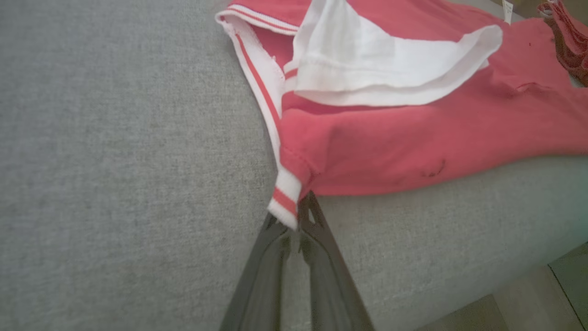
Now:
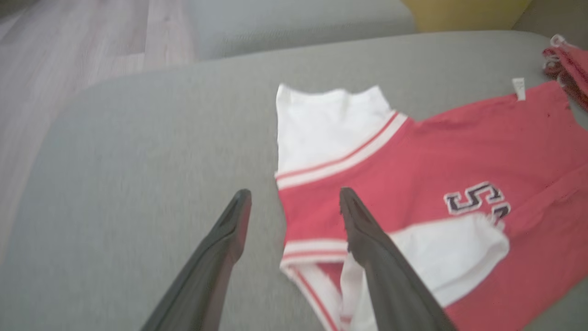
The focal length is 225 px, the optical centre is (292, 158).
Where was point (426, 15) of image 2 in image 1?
out of view
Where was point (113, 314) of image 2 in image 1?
out of view
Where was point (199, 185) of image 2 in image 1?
out of view
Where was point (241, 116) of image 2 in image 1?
out of view
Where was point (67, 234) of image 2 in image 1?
out of view
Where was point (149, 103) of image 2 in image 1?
out of view
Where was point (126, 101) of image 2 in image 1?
out of view
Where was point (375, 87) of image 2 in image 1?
out of view
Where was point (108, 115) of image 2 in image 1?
out of view
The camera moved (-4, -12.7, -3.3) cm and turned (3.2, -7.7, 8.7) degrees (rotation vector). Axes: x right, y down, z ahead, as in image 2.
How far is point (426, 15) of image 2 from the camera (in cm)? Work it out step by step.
In image 1: out of view, so can't triangulate
Depth ≈ 58.8 cm
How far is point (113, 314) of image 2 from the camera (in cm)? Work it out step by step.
In image 1: out of view, so can't triangulate
Depth ≈ 15.7 cm
